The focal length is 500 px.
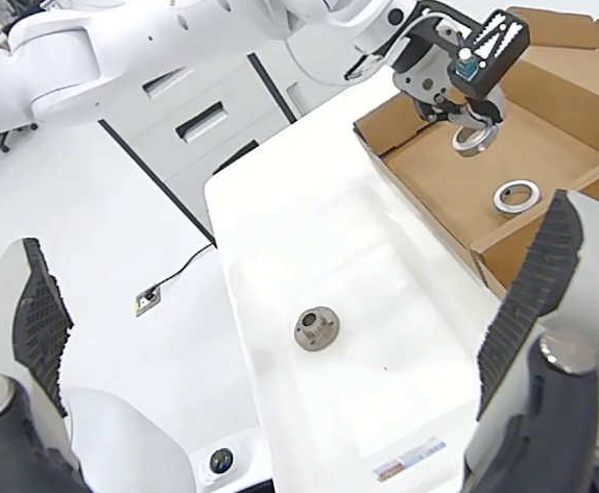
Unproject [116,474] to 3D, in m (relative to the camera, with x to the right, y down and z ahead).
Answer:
(-0.178, 0.219, 0.487)

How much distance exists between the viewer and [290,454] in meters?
0.520

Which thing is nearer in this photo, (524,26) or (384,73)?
(524,26)

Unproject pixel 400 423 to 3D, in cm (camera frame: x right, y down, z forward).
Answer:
(9.1, 17.1, 48.4)

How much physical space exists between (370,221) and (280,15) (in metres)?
0.312

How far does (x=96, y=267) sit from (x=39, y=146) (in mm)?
2487

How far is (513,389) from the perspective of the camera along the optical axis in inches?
3.12

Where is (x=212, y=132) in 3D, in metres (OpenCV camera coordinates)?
(-0.206, -0.246, 1.098)

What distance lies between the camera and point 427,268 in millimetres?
580

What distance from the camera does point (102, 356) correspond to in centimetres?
208.1

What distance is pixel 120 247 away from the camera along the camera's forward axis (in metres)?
2.578

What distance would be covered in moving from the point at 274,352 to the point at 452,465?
9.92 inches

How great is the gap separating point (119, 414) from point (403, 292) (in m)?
0.338

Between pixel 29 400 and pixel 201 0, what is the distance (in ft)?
1.391

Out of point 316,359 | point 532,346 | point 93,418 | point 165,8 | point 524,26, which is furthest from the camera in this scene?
point 316,359

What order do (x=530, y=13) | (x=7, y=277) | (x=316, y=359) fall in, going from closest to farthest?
(x=7, y=277), (x=316, y=359), (x=530, y=13)

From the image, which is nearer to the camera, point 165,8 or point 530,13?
point 165,8

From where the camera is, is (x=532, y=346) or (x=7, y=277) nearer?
(x=532, y=346)

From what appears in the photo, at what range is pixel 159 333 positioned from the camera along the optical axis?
2006 millimetres

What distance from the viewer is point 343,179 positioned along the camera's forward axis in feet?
2.516

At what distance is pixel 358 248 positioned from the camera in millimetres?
659

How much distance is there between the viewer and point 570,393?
0.074 m

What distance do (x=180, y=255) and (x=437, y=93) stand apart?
1907 mm
